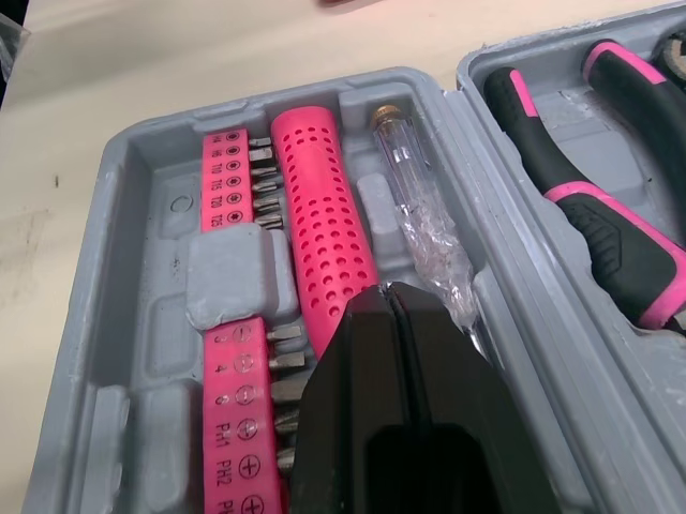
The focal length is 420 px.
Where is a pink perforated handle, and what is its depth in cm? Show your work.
Pixel: (334, 261)
Edges: (292, 235), (360, 223)
Apparent size = √((360 − 292)² + (235 − 223)²) = 69 px
Physical size ≈ 2.0 cm
Depth = focal length × physical size / apparent size = 420 × 2.0 / 69 = 12.2 cm
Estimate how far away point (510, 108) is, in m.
0.140
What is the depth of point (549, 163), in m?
0.126
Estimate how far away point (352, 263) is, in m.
0.112
